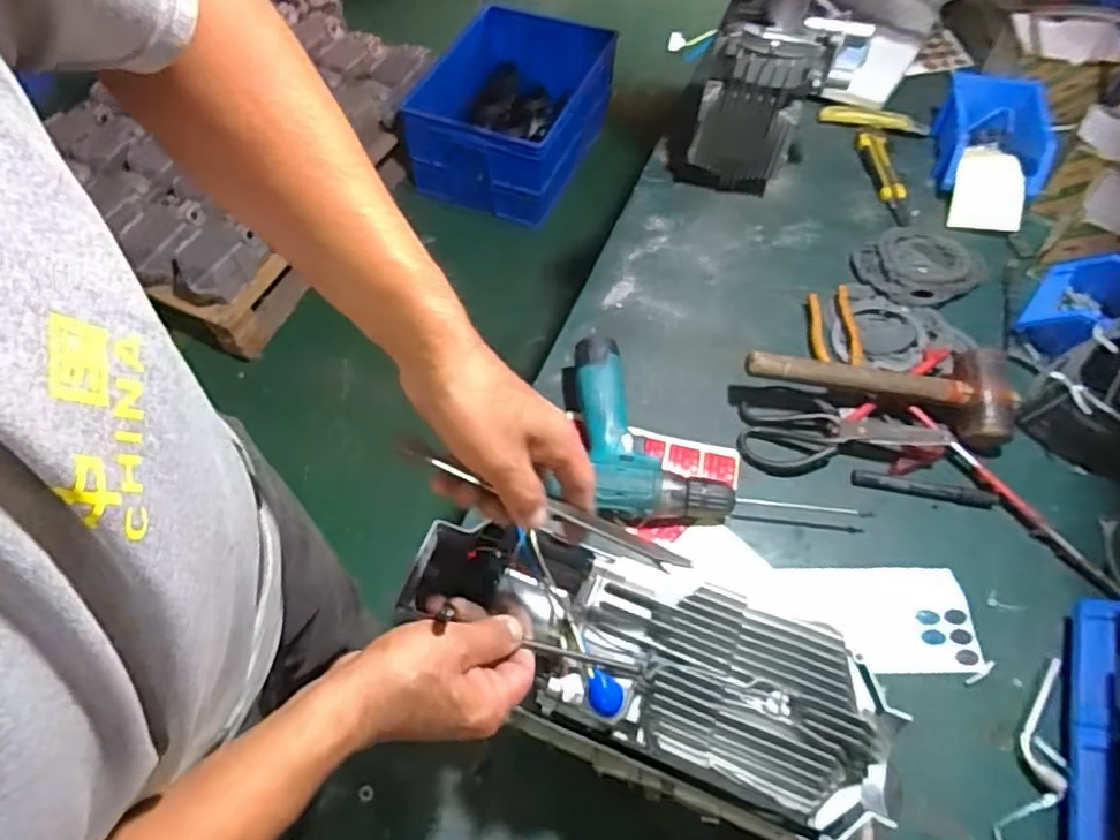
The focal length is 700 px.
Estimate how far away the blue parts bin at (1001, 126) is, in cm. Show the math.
Opposite edges: (1027, 79), (1028, 200)
Actual span across the view ≈ 16.6 cm
Span in pixels = sqrt((1028 - 1027)^2 + (200 - 79)^2) = 121 px
Depth = focal length * actual span / span in pixels = 700 * 16.6 / 121 = 96.0 cm
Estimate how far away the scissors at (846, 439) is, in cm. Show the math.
Opposite edges: (738, 437), (950, 444)
Actual span across the view ≈ 22.7 cm
Span in pixels = sqrt((950 - 738)^2 + (444 - 437)^2) = 212 px
Depth = focal length * actual span / span in pixels = 700 * 22.7 / 212 = 75.0 cm
